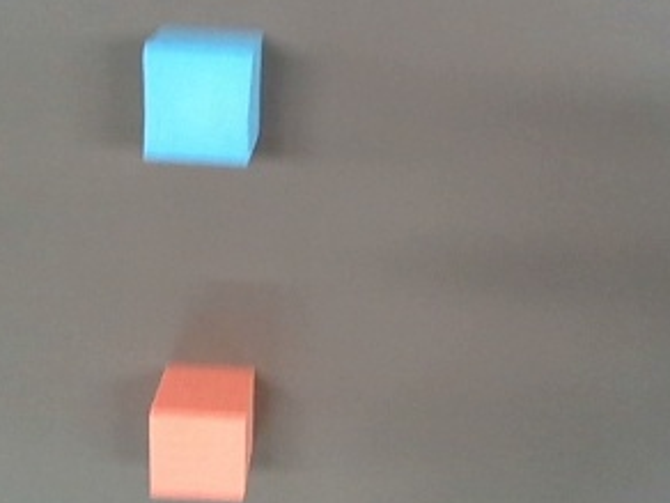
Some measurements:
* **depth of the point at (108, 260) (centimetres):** 58.3
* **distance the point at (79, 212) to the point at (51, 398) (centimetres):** 14.1
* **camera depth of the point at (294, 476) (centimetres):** 64.9
